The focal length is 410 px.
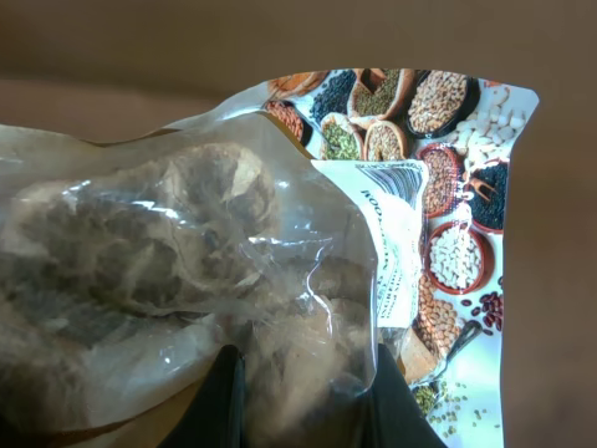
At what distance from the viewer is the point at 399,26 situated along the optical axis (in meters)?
0.47

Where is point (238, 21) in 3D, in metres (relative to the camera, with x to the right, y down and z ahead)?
(-0.068, -0.228, 0.454)

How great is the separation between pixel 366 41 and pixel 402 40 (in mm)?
44

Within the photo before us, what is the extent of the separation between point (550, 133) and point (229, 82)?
54.2cm

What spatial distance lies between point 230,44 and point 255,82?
7.3cm

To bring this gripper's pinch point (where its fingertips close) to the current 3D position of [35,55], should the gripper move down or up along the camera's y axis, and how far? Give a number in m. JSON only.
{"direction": "up", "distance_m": 0.241}

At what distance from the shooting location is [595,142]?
71.3 centimetres

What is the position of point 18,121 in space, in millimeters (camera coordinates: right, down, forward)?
(-344, -126, 489)

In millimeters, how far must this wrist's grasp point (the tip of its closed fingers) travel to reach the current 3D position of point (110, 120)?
519

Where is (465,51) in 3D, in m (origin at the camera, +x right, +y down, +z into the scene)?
(0.213, -0.220, 0.514)

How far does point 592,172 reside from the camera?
28.89 inches

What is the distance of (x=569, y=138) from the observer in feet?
2.30

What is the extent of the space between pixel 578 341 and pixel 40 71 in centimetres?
85.3

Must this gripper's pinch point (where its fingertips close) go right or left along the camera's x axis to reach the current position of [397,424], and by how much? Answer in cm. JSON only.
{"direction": "right", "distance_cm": 1.7}

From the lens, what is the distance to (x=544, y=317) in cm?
61.2

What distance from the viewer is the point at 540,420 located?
560 mm

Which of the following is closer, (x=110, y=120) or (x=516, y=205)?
(x=110, y=120)

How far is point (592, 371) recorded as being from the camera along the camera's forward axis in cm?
60.7

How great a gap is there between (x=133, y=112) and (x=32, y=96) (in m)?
0.12

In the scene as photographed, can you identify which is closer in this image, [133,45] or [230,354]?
[230,354]

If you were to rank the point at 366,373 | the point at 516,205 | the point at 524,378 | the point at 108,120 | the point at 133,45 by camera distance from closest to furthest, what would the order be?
1. the point at 366,373
2. the point at 133,45
3. the point at 108,120
4. the point at 524,378
5. the point at 516,205

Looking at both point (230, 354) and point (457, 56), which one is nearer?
point (230, 354)

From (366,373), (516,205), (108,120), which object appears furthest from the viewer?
(516,205)

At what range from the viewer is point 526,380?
22.55 inches

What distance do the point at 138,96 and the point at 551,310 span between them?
0.68m

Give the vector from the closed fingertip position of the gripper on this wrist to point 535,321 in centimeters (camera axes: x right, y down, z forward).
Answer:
(35.8, 11.3, 51.0)

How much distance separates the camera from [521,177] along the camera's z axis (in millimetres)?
683
